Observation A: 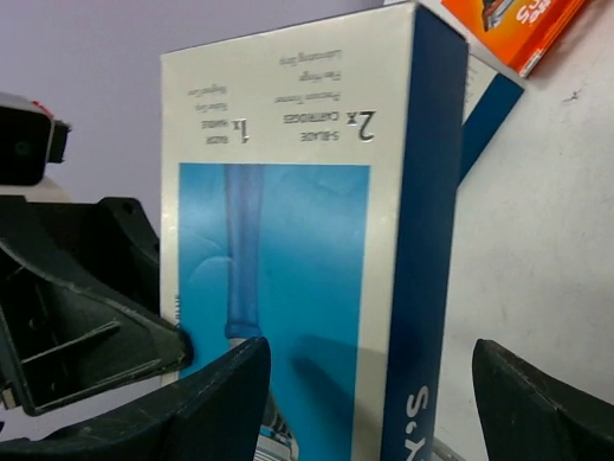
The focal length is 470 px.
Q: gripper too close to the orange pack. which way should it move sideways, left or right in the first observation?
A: left
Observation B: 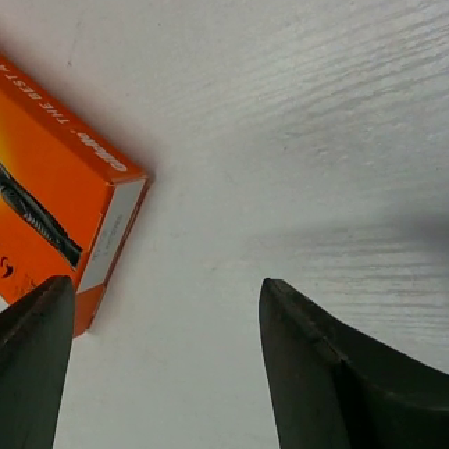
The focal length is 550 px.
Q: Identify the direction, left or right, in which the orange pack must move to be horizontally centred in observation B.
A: right
